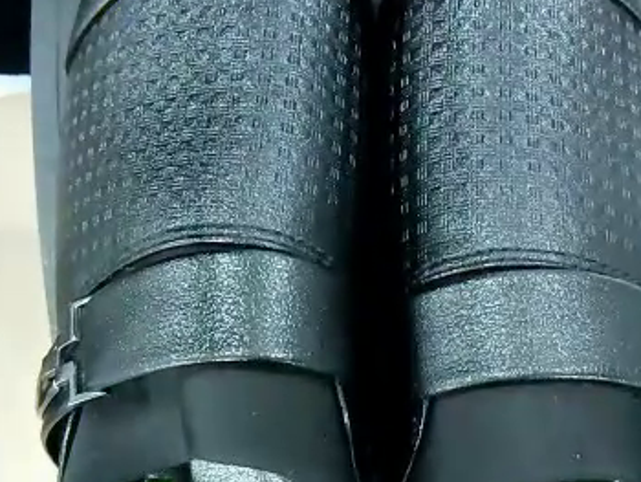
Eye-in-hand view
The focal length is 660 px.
Estimate, in the real 3D scene, the distance from the spot at (438, 411) to the spot at (585, 17). (in mm) Roughly is fine.
=> roughly 87 millimetres
Estimate, in the real 3D scene, the distance from the spot at (554, 429) to the spot at (585, 391). (in mm) Roughly is fine.
=> roughly 9 millimetres
Estimate, in the real 3D scene, the distance from the spot at (464, 330) to the spot at (577, 180). (in mm) Roughly is fine.
=> roughly 37 millimetres
How far away from the viewer does the spot at (464, 330) sit (mm)? Roughly is fine.
=> roughly 116 millimetres
